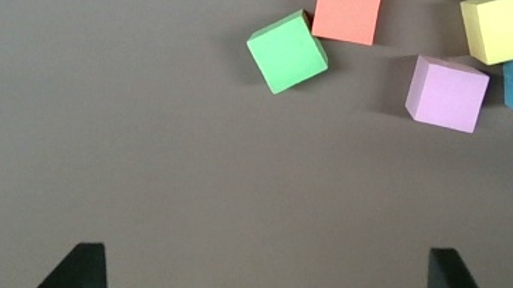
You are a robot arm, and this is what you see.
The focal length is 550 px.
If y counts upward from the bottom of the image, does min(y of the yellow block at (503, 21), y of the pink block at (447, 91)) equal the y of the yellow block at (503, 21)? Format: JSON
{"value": "no"}
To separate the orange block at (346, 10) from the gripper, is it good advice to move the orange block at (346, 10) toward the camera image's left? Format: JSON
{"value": "no"}
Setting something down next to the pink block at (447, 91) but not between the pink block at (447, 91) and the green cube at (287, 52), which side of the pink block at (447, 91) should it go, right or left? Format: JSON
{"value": "right"}
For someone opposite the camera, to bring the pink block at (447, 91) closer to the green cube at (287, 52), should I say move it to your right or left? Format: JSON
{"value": "right"}
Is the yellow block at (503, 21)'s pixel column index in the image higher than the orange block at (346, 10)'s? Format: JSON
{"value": "yes"}
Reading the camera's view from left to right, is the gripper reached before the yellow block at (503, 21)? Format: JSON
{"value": "yes"}
